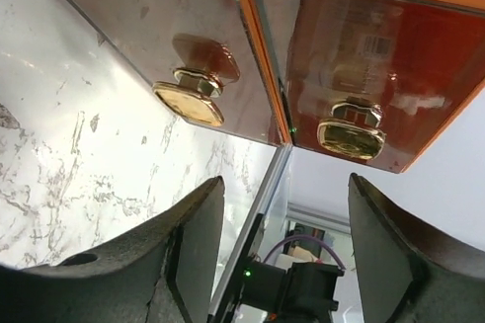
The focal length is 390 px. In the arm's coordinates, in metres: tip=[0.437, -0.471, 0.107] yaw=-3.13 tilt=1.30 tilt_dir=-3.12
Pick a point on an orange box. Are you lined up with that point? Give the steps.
Orange box: pixel (394, 2)
Where the gripper would land if lowered vertically: (77, 133)
Error right in the image ≈ 0.007 m
Error up in the image ≈ 0.076 m
Image right, in the arm's axes = (cos(yaw), sin(yaw)) = (cos(-3.13), sin(-3.13)) = (-1.000, -0.012)
Image up, in the arm's axes = (-sin(yaw), cos(yaw)) = (0.012, -1.000)
Move = error right × image right + error up × image up = 0.007 × (-1.000, -0.012) + 0.076 × (0.012, -1.000) = (-0.006, -0.076) m
Target = tip + move = (0.437, -0.471) + (-0.006, -0.076) = (0.431, -0.547) m
Distance to move = √((-0.006)² + (-0.076)²) = 0.076 m
Lined up (within 0.02 m)? 0.076 ≥ 0.02, so no
